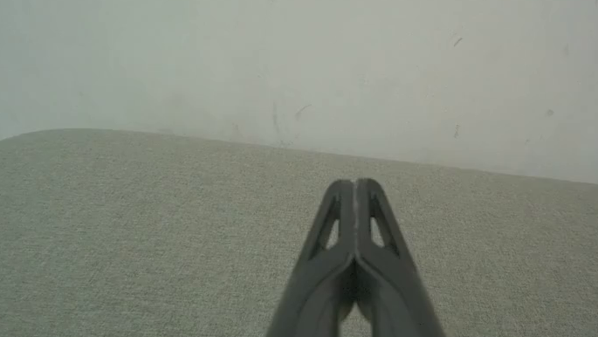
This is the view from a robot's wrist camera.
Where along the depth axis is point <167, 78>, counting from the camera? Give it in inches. The depth is 24.6 in.
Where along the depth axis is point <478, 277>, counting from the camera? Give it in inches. The depth is 11.8 in.
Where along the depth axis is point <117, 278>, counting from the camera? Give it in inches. The depth is 12.1 in.
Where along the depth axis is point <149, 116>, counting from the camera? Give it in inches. The depth is 26.1 in.
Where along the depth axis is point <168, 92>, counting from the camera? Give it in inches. The depth is 25.1 in.
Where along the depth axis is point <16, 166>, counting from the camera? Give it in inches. The depth is 17.6 in.
